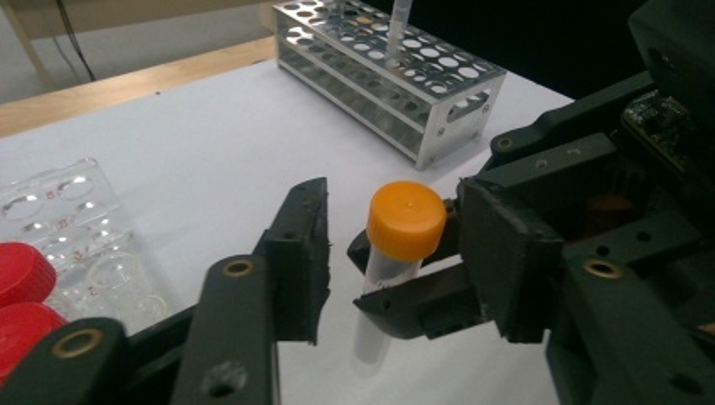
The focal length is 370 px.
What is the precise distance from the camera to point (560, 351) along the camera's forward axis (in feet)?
0.22

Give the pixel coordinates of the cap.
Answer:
[407,218]

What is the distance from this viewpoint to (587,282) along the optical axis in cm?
6.1

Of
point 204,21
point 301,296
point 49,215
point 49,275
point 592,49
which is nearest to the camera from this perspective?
point 301,296

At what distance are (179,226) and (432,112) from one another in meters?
0.22

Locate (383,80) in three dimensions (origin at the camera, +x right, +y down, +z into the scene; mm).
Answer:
(25, -115, 345)

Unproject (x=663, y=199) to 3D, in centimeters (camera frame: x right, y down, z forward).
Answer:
(8.7, -0.1, 10.3)

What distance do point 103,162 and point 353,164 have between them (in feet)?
0.71

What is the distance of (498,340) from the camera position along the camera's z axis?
23.2 cm

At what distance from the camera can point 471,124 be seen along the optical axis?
353 mm

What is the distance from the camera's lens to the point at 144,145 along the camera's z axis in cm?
33.3

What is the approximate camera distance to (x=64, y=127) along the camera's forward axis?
341 mm

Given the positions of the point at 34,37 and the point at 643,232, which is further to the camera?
the point at 34,37

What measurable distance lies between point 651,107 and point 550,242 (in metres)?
0.08

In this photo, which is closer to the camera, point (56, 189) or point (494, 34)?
point (56, 189)

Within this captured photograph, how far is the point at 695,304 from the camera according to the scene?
83 millimetres

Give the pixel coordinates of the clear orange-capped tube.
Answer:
(393,245)

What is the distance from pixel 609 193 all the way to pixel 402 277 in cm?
7.6

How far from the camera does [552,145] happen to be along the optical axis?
5.13 inches
